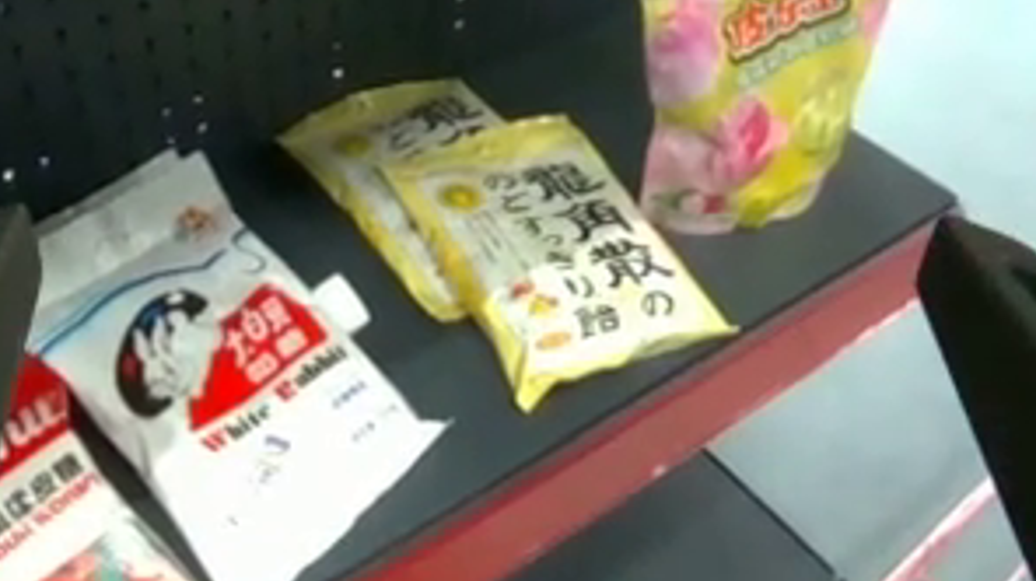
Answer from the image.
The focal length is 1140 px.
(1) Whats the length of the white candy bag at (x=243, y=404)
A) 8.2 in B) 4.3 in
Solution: A) 8.2 in
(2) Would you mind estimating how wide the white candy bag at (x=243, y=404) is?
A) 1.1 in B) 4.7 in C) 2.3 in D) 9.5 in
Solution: B) 4.7 in
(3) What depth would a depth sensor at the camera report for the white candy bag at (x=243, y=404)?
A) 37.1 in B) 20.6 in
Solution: B) 20.6 in
